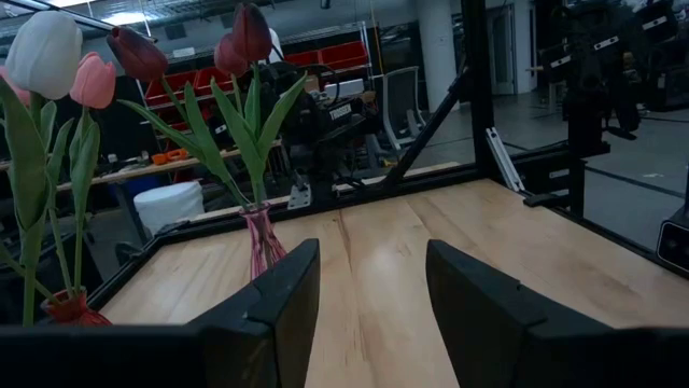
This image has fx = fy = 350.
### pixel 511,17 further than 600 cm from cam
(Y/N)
N

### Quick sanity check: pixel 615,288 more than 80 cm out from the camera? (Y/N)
N

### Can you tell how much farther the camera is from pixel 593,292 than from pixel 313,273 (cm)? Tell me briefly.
Roughly 27.0 cm farther from the camera.

